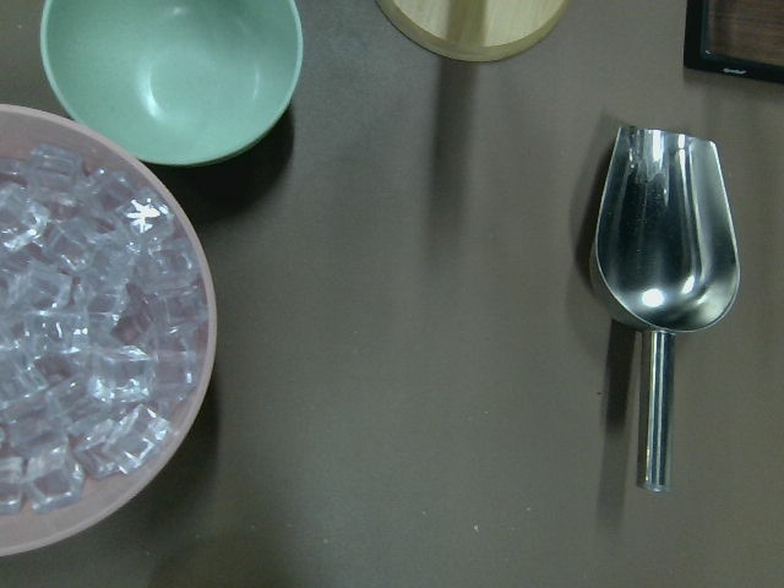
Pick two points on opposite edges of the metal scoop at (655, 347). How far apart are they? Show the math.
True span ≈ 23.1 cm
Edge pixels: (638, 479), (683, 133)
Span in pixels = √((683 − 638)² + (479 − 133)²) = 349 px
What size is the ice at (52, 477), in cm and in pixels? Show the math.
True span ≈ 2.8 cm
Edge pixels: (43, 452), (63, 506)
Span in pixels = √((63 − 43)² + (506 − 452)²) = 58 px
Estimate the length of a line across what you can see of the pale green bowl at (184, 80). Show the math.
True span ≈ 12.6 cm
Edge pixels: (50, 82), (295, 82)
Span in pixels = 295 − 50 = 245 px
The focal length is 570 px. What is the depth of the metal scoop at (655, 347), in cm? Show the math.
Distance = focal length × true span ÷ span in pixels = 570 × 23.1 ÷ 349 = 37.7 cm
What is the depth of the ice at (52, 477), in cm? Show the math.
Distance = focal length × true span ÷ span in pixels = 570 × 2.8 ÷ 58 = 27.5 cm
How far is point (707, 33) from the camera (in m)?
0.400
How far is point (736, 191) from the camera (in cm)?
40.8
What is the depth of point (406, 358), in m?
0.369
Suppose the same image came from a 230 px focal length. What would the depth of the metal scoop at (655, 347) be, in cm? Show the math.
Distance = focal length × true span ÷ span in pixels = 230 × 23.1 ÷ 349 = 15.2 cm
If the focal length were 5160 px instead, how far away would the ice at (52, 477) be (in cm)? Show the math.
Distance = focal length × true span ÷ span in pixels = 5160 × 2.8 ÷ 58 = 249.1 cm
